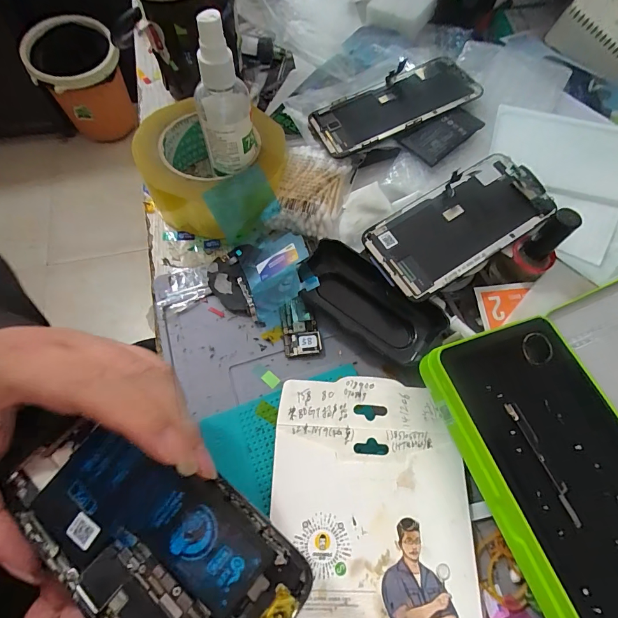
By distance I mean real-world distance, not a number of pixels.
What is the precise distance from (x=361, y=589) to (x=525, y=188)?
0.953 ft

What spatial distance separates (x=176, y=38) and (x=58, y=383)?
1.004ft

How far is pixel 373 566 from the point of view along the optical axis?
205mm

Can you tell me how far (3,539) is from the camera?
0.509 feet

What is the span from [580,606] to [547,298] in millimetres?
186

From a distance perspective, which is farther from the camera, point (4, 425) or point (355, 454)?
point (355, 454)

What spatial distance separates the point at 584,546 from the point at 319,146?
0.325m

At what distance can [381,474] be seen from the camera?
8.81 inches

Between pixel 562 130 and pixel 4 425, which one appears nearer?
pixel 4 425

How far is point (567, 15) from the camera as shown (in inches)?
12.90

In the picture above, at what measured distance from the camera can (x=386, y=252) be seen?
272 mm

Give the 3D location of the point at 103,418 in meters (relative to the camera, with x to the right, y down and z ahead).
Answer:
(-0.080, 0.043, 0.144)

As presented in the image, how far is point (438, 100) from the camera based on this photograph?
315 millimetres

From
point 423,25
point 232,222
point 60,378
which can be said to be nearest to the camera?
point 60,378

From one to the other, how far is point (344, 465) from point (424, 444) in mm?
54

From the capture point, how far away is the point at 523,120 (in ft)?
1.020

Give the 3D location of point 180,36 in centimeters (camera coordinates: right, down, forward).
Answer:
(-10.9, -23.1, 31.2)

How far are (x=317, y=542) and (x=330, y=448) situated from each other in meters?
0.050

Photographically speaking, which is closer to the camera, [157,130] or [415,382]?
[415,382]

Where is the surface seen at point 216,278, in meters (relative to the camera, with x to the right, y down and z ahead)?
(-0.072, -0.024, 0.288)

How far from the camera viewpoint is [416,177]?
0.301 m

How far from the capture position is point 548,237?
0.254 m

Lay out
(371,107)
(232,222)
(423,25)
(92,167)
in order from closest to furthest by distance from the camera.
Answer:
(232,222) < (371,107) < (423,25) < (92,167)
